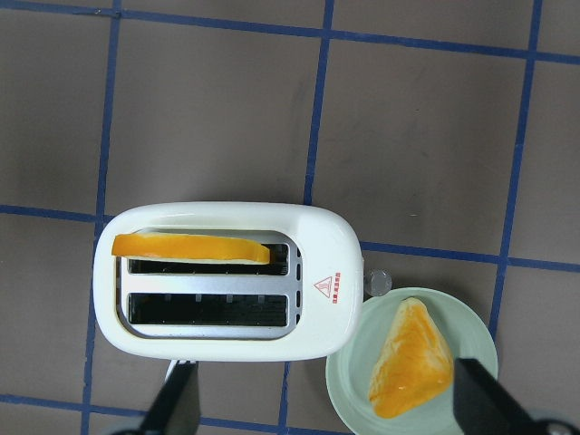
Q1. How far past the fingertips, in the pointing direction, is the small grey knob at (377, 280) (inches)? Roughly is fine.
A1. approximately 8 inches

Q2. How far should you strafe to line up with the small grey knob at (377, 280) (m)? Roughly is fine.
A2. 0.06 metres right

